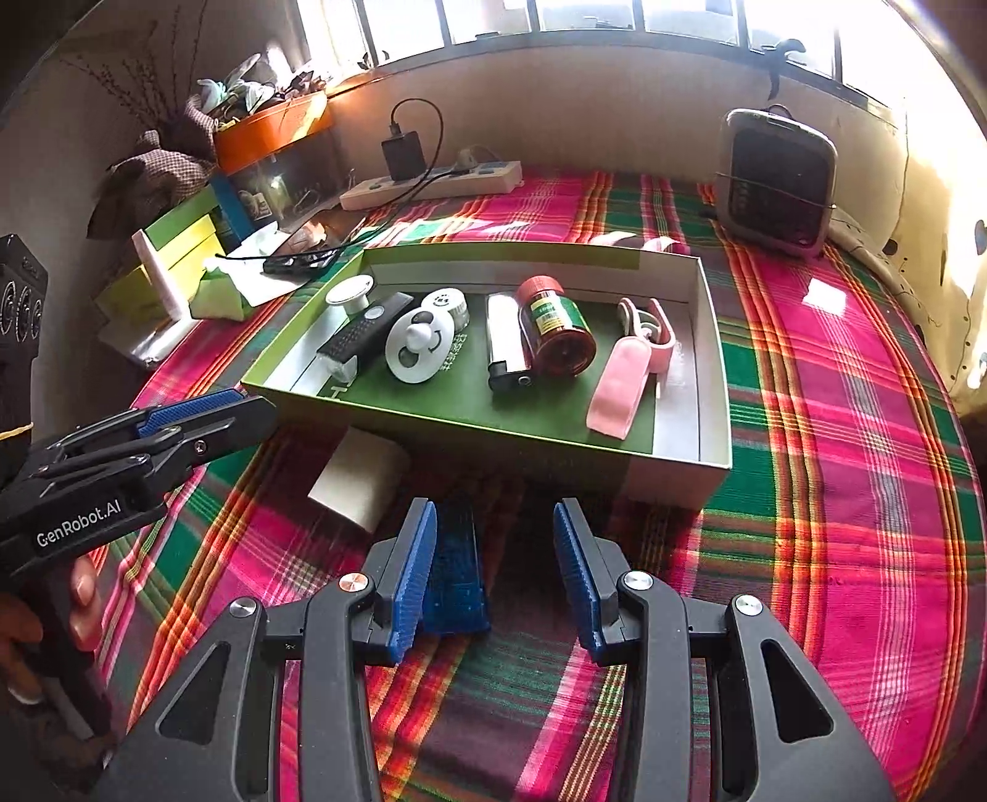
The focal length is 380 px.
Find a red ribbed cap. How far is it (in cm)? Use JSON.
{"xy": [536, 285], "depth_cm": 19.9}
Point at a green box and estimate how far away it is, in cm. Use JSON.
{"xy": [686, 472], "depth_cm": 11.8}
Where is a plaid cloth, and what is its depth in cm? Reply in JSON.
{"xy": [522, 730], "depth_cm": 9.7}
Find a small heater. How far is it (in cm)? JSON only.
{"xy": [776, 176], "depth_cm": 20.9}
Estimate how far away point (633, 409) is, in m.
0.151
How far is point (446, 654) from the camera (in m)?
0.119
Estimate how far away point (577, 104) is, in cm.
37.7
